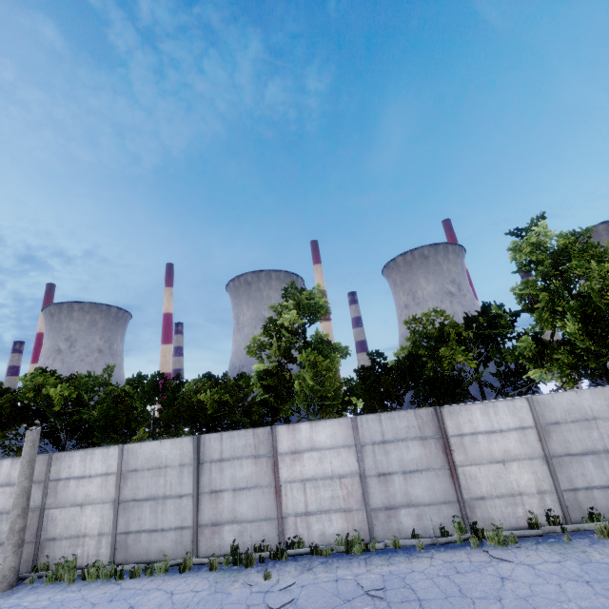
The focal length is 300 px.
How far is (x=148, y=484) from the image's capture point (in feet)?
35.6

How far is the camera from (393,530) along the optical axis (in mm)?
9555

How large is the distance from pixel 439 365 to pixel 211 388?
13.7m

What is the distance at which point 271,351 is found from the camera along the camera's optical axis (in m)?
14.9

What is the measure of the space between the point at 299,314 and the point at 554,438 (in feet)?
33.9

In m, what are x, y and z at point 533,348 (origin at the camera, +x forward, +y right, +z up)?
(14.59, 10.97, -2.12)

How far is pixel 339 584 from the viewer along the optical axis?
24.6ft

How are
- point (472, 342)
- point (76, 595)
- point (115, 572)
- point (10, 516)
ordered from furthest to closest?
1. point (472, 342)
2. point (10, 516)
3. point (115, 572)
4. point (76, 595)

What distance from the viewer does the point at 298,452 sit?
421 inches

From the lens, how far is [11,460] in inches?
463

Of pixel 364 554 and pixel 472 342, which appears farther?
pixel 472 342

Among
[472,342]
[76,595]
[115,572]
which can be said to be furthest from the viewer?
[472,342]

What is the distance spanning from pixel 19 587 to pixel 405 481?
1258cm

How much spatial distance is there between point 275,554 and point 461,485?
6167 millimetres

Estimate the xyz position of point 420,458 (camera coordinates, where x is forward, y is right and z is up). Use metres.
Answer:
(10.10, 3.84, -5.10)

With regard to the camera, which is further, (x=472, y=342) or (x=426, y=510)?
(x=472, y=342)

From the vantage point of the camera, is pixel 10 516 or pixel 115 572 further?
pixel 10 516

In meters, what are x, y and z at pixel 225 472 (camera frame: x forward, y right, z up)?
(10.79, -2.78, -5.95)

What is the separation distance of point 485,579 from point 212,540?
7.98 m

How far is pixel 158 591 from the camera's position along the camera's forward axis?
824cm

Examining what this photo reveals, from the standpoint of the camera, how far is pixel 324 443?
35.1 ft

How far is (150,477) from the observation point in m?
10.9

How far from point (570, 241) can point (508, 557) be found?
12.8m
